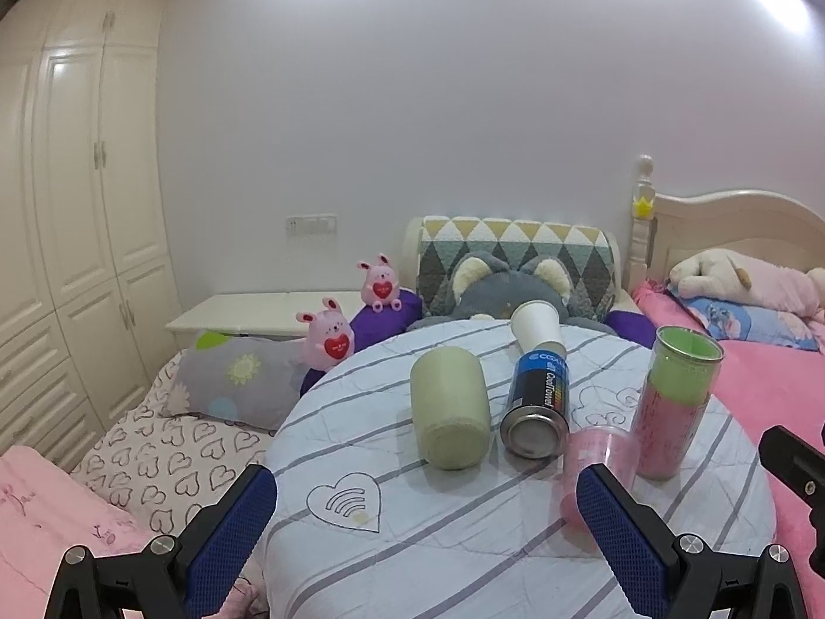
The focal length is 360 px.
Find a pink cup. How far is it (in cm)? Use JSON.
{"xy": [610, 446], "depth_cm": 25.2}
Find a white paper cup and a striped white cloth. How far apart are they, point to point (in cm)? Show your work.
White paper cup: at (535, 321), depth ≈ 46.0 cm
Striped white cloth: at (433, 603), depth ≈ 20.2 cm
Gap across the image ≈ 25.5 cm
Depth gap = 46.0 − 20.2 = 25.8 cm
Total distance = √(gap across the image² + depth gap²) = √(25.5² + 25.8²) = 36.3 cm
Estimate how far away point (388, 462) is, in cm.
32.2
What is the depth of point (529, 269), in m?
1.033
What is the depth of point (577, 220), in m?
1.168
